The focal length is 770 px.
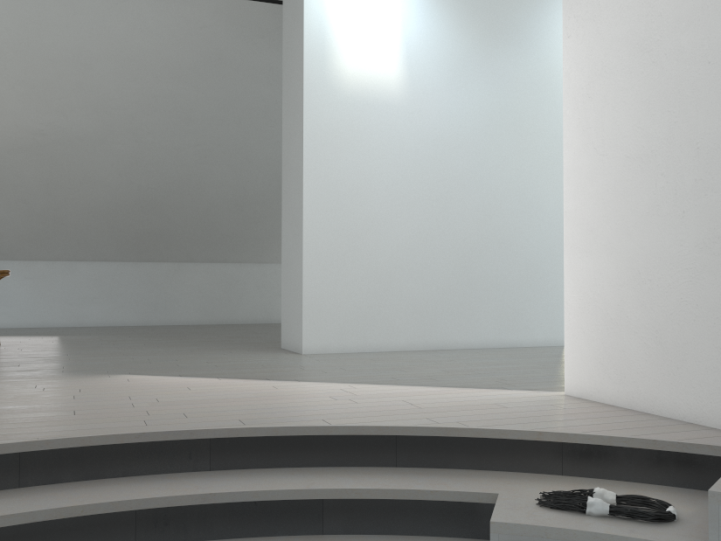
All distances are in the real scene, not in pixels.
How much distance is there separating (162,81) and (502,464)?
22.2ft

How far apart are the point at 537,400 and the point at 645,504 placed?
1.34 metres

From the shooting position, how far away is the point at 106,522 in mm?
2766

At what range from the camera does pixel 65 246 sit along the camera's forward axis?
34.4 feet

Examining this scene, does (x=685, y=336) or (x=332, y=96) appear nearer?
(x=685, y=336)

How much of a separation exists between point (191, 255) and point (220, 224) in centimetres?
78

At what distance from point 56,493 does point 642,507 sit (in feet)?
6.93

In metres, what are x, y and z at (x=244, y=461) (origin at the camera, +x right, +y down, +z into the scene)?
(-0.49, 0.80, 3.25)

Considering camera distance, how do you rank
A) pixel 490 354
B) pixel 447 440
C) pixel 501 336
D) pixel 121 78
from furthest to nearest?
pixel 121 78 → pixel 501 336 → pixel 490 354 → pixel 447 440

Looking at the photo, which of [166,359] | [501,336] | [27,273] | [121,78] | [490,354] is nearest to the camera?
[166,359]

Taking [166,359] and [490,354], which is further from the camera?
[490,354]

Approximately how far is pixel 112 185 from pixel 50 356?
3806 millimetres

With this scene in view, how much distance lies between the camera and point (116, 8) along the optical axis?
7.81 m

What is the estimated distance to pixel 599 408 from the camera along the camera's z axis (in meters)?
3.75

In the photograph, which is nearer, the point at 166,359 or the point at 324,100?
the point at 166,359

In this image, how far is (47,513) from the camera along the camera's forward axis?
2683mm

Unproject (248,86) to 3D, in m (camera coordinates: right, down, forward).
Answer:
(-1.29, -2.12, 8.96)

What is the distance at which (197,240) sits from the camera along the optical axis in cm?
1097

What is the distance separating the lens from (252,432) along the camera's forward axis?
326cm

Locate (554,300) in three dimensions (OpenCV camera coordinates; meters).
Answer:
(1.89, 0.29, 7.53)

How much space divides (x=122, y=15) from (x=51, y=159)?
2.23 metres

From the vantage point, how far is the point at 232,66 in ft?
28.5

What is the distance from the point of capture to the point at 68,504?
274 centimetres
